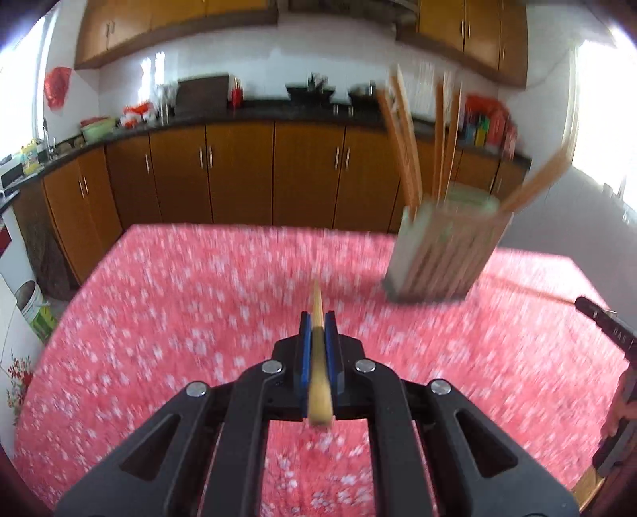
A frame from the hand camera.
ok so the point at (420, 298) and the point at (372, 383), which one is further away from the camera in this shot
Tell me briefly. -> The point at (420, 298) is further.
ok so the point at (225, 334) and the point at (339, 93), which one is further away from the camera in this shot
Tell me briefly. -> The point at (339, 93) is further.
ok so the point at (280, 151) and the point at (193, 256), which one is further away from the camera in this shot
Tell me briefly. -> The point at (280, 151) is further.
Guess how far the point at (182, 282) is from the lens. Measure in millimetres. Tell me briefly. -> Maybe 294 mm.
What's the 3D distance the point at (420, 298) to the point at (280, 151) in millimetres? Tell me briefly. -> Approximately 1188 mm.
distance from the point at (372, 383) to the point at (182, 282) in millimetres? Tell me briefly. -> About 302 mm, straight-line.
